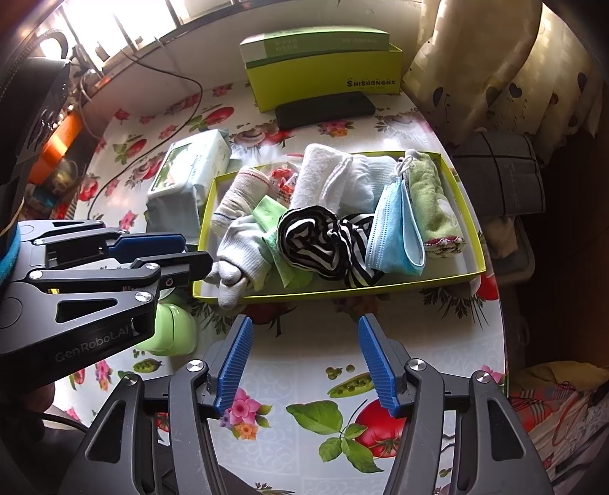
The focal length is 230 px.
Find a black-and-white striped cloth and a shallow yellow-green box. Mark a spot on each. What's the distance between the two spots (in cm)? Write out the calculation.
Black-and-white striped cloth: at (324, 245), depth ≈ 19.1 cm
Shallow yellow-green box: at (371, 72), depth ≈ 30.8 cm
Gap in the image plane ≈ 33.6 cm
Depth gap = 30.8 − 19.1 = 11.7 cm
Distance = √(gap in the image plane² + depth gap²) = √(33.6² + 11.7²) = 35.6 cm
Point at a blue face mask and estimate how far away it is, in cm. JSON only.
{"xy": [394, 249], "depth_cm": 18.1}
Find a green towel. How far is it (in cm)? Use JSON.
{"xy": [434, 215], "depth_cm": 19.0}
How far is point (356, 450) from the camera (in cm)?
16.0
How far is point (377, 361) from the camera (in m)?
0.087
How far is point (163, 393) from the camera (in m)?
0.064
